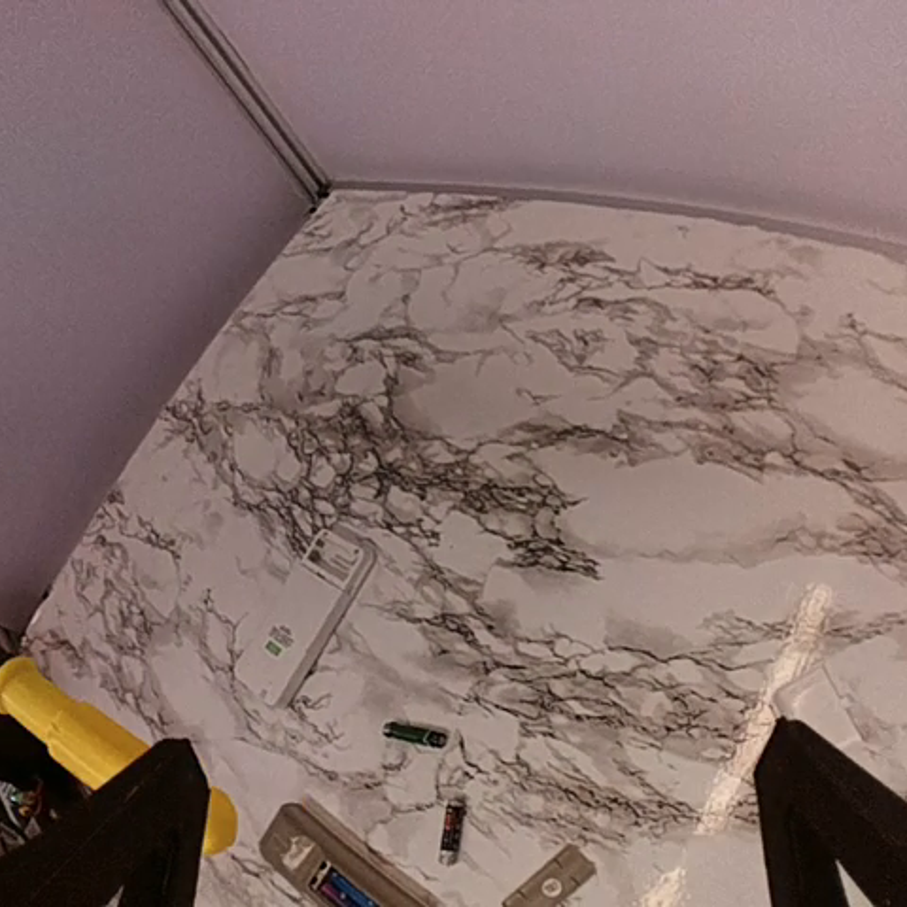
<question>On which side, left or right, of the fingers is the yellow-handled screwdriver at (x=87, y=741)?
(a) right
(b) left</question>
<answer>b</answer>
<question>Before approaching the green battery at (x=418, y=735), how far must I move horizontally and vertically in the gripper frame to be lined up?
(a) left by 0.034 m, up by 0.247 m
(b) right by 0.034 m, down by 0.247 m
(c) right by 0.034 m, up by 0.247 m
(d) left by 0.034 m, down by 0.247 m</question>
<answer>d</answer>
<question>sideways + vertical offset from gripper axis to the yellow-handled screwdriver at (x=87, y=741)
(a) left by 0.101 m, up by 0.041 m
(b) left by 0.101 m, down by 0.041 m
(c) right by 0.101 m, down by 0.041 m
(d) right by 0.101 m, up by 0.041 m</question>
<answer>b</answer>
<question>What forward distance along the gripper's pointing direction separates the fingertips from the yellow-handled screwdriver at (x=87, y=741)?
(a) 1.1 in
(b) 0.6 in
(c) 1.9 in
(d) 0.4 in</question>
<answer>a</answer>
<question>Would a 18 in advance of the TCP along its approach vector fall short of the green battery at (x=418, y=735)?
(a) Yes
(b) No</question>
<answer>b</answer>
